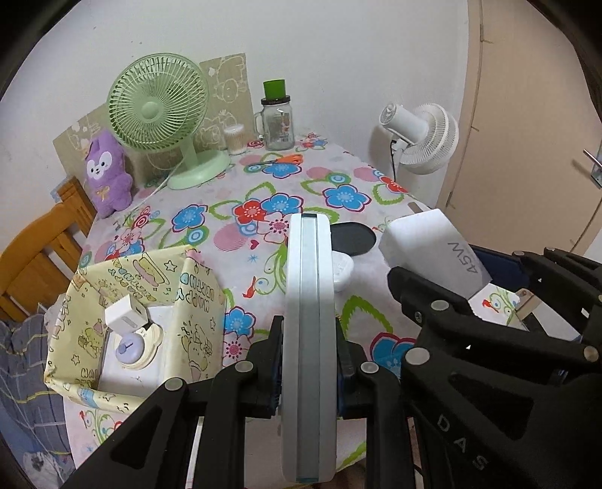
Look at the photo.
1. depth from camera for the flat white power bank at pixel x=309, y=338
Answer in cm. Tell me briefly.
Approximately 8.6 centimeters.
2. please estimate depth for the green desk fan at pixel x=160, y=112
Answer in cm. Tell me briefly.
The green desk fan at pixel x=160, y=112 sits about 29.4 centimeters away.
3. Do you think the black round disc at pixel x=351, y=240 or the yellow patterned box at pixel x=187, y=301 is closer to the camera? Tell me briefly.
It's the yellow patterned box.
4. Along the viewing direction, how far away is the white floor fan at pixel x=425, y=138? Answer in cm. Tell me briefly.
About 63.0 centimeters.
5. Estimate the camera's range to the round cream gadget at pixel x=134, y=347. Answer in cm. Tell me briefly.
It's about 20.5 centimeters away.
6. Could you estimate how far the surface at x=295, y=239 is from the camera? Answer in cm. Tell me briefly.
11.0 centimeters.
